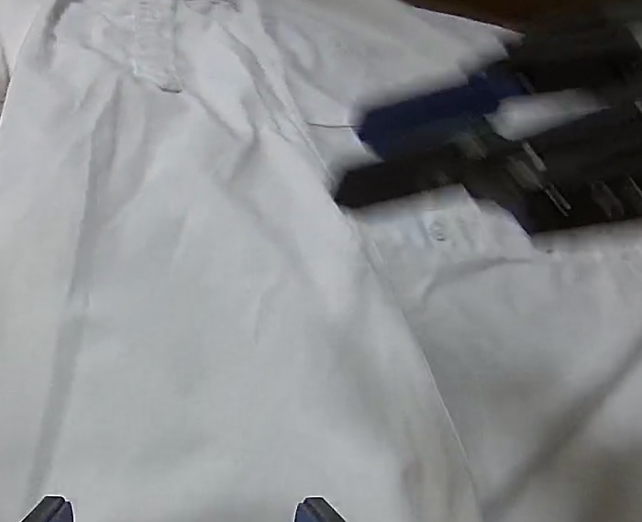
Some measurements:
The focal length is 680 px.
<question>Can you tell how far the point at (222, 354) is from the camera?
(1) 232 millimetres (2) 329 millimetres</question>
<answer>1</answer>
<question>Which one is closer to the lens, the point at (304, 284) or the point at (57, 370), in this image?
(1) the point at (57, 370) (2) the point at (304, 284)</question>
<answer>1</answer>
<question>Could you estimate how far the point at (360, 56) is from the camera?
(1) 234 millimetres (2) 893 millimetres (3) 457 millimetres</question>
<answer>3</answer>
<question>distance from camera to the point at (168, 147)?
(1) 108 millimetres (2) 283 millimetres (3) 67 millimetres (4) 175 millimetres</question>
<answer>2</answer>
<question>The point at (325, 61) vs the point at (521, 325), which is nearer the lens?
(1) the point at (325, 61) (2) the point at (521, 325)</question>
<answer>2</answer>
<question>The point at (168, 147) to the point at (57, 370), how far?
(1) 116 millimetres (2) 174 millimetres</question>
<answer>1</answer>
